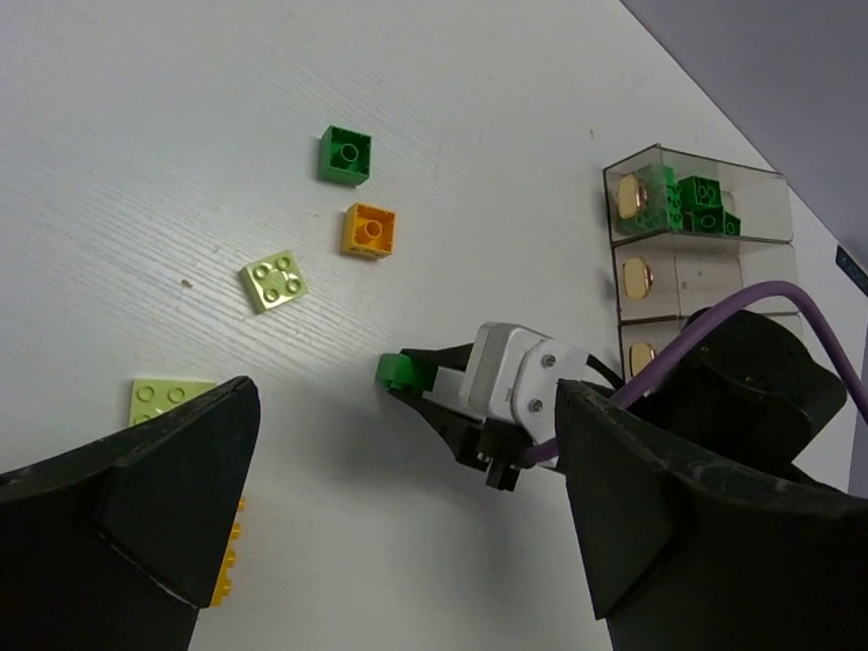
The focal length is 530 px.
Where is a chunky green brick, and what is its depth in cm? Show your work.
Location: (345, 149)
Endpoints: (342, 183), (347, 130)
Size in pixels = √((347 - 342)² + (183 - 130)²) = 53 px
True size ≈ 3.7 cm
Distance from the camera = focal length × true size / size in pixels = 530 × 3.7 / 53 = 37.0 cm
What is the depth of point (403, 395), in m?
0.37
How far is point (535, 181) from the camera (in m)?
0.49
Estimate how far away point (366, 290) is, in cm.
39.6
